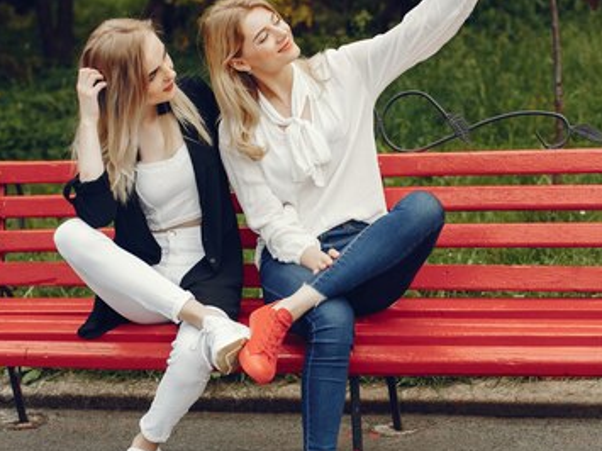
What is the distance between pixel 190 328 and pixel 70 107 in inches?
203

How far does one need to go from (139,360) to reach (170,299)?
0.21m

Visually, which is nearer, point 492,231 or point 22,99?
point 492,231

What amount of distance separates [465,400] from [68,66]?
6695 mm

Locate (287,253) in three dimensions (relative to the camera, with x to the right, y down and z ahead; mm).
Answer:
(-41, 85, 4144)

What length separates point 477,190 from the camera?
450 centimetres

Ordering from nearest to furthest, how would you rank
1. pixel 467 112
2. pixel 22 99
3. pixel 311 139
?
pixel 311 139
pixel 467 112
pixel 22 99

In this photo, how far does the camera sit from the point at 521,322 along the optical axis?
412 cm

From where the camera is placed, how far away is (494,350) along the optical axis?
12.8 feet

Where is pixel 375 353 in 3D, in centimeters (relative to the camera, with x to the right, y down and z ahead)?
(22, 37, 394)

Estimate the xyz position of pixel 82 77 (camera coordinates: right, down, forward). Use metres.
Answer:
(-0.66, -0.45, 4.19)

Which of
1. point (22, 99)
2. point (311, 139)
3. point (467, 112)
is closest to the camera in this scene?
point (311, 139)

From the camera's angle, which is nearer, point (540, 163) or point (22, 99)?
point (540, 163)

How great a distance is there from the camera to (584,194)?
14.3 ft

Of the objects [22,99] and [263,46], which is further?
[22,99]

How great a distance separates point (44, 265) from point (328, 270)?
4.34ft

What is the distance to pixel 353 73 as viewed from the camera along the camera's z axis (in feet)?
14.2

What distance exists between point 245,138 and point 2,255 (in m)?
1.21

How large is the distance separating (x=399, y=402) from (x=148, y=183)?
1.19 m

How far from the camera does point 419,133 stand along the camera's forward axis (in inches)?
289

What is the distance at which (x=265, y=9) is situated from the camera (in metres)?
4.25

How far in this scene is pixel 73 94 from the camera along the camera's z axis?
30.2ft

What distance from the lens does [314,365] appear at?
3.85 metres
